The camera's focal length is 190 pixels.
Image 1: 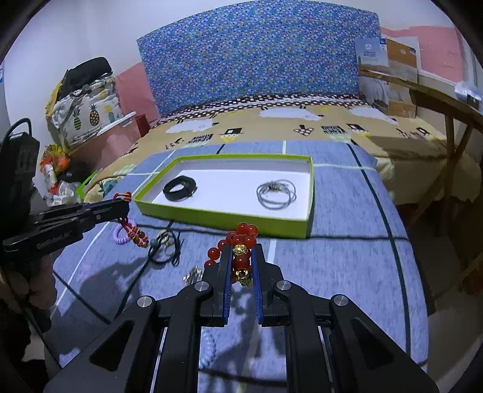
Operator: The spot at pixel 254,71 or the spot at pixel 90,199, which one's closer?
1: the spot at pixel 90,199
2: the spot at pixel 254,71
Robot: 1
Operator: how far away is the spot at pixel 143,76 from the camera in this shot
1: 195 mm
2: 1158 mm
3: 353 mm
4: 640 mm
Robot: 2
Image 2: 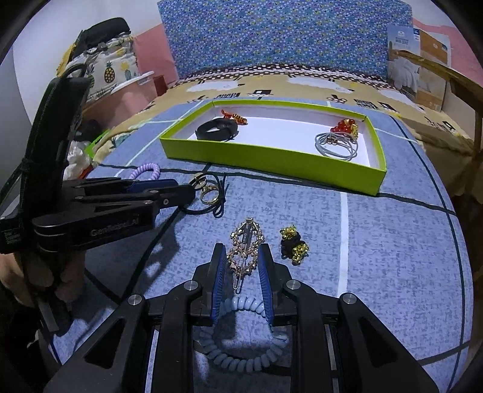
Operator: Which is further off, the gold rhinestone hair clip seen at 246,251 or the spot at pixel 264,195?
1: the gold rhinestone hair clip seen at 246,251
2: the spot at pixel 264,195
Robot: 2
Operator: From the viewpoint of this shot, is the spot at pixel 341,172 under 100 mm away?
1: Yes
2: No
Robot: 2
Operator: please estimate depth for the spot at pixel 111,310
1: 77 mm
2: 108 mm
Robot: 2
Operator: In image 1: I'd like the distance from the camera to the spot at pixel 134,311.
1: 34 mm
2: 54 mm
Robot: 2
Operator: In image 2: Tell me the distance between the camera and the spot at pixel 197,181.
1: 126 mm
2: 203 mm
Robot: 2
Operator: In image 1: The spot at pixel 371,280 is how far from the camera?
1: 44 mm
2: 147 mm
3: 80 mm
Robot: 2
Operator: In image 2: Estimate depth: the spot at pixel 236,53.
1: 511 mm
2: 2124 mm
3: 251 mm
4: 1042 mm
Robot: 4
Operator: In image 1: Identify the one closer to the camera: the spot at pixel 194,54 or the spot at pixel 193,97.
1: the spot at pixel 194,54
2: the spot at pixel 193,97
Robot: 1
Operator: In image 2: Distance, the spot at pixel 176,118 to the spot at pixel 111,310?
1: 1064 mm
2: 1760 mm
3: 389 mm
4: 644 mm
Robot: 3
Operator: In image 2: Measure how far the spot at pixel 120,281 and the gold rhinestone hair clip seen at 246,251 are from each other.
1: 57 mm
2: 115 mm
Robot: 2
